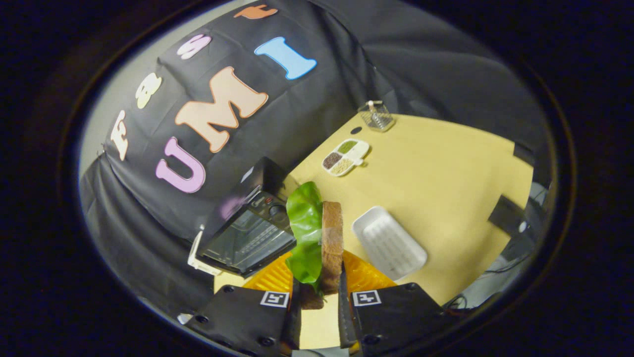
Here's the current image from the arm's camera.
deeper object, the point at (390, 224) vs the point at (419, 237) - the point at (390, 224)
the point at (417, 279) or the point at (419, 191) farther away - the point at (419, 191)
the point at (419, 191) / the point at (390, 224) distance - 0.101 m
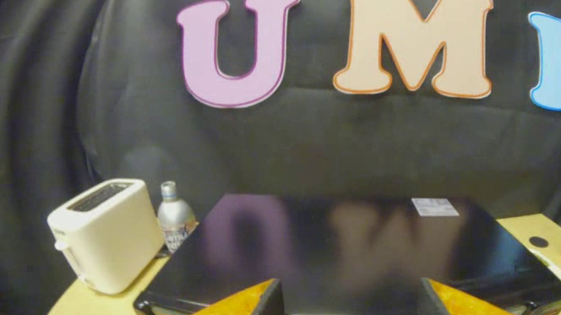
deeper object, the point at (177, 266) vs the point at (482, 1) - the point at (482, 1)
the point at (552, 270) or the point at (264, 300) farther away - the point at (552, 270)
the point at (313, 255) / the point at (177, 266) distance - 0.115 m
